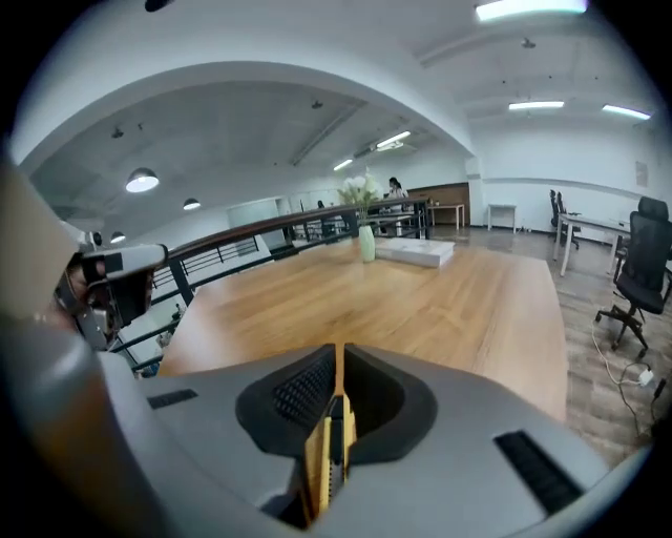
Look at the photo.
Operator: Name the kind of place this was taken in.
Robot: An indoor office space
Operator: How long would a straight line from point (337, 135) to the flat white book at (417, 251) be (centimetres)? A rough figure will do.
Robot: 573 centimeters
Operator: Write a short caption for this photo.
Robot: A robot gripper faces a wooden table with a vase of white flowers in a bright office.
Operator: How far is point (339, 304) away from point (417, 355) (centimetres)? A rough figure will do.
Robot: 20 centimeters
Operator: I'd like the distance from the camera to the flat white book at (417, 251). [centimetres] A rough figure will do.
Robot: 48 centimeters
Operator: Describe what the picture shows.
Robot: A wide-angle view past a grey and black gripper shows a wooden table holding a pale green vase of white flowers and a flat white object, with a railing, desks and black office chairs beyond.
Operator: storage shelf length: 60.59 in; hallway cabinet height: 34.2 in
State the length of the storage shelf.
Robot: The storage shelf is 60.59 in long.
